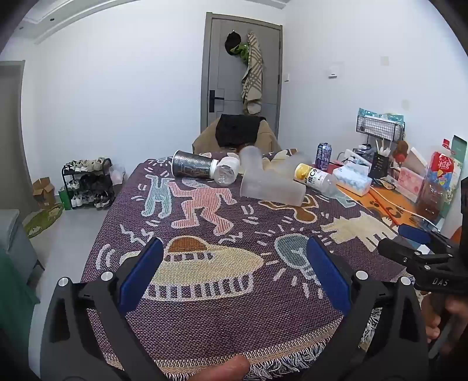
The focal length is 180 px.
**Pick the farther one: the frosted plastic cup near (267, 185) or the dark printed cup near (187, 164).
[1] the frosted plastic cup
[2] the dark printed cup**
[2]

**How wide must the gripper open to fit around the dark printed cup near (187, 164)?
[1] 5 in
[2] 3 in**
[2]

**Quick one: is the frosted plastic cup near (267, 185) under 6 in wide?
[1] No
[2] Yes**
[2]

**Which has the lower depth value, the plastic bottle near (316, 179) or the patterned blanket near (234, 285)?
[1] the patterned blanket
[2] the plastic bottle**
[1]

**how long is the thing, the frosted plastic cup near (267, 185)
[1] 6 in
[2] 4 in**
[1]

